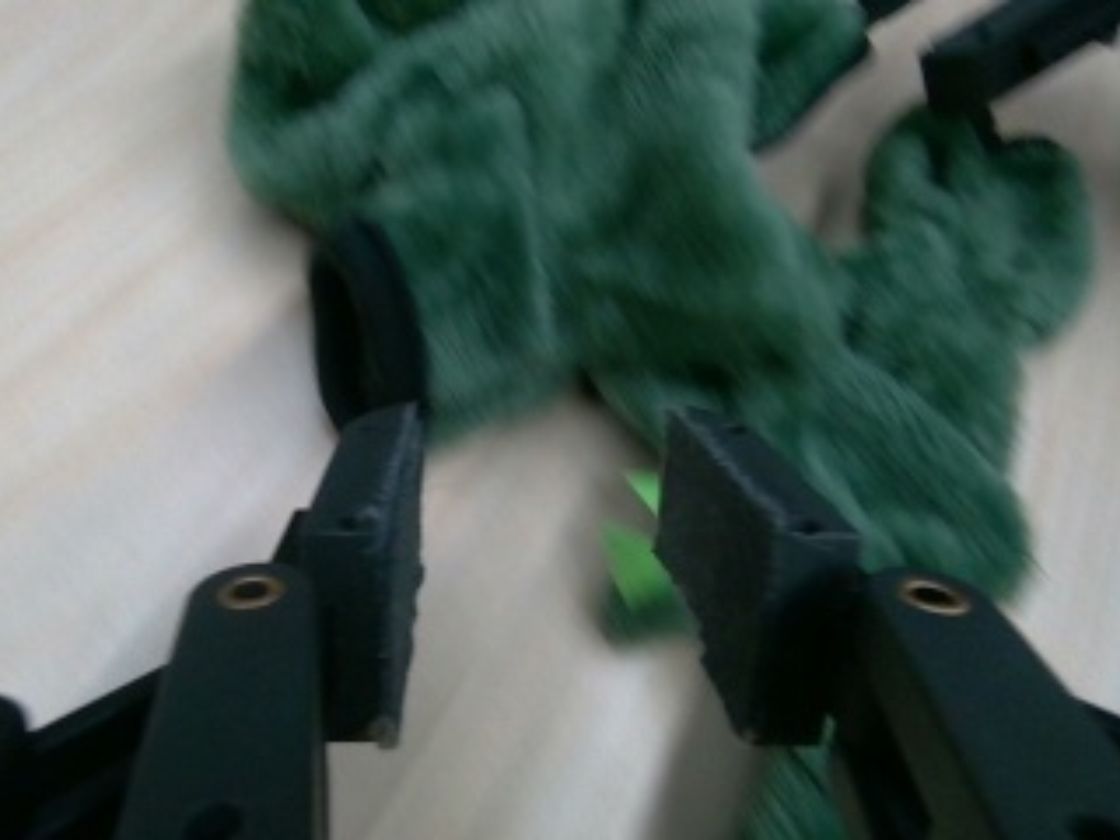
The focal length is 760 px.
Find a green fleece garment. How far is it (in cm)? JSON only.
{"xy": [533, 131], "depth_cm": 15.8}
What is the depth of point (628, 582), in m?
0.155
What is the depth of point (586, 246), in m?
0.158
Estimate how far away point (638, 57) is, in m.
0.153
